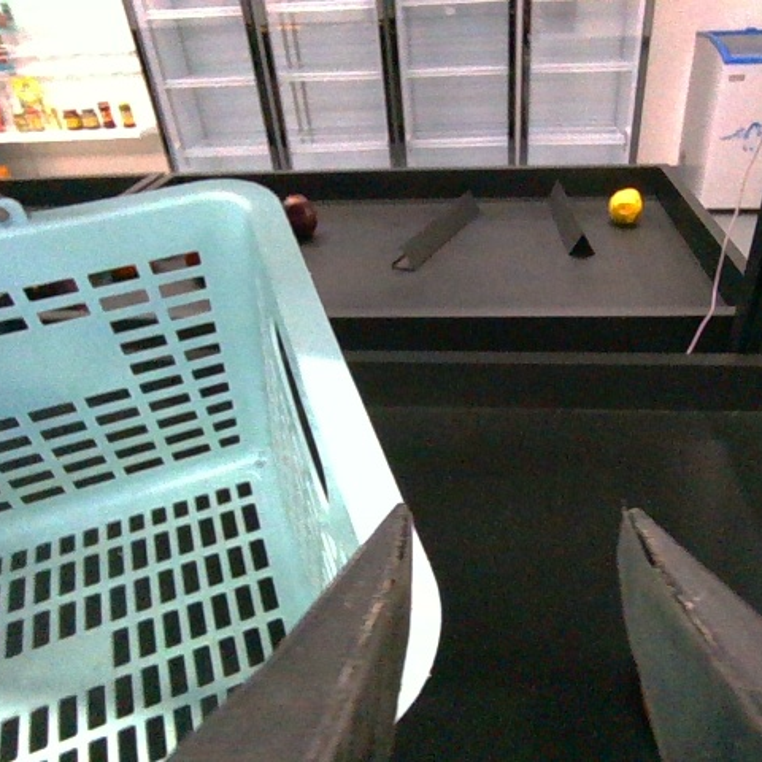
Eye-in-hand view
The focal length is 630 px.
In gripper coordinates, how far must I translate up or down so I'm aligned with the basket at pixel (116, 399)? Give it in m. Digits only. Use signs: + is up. -0.117
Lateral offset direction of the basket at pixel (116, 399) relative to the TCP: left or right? left
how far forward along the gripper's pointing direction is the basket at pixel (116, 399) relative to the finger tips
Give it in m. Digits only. 0.234
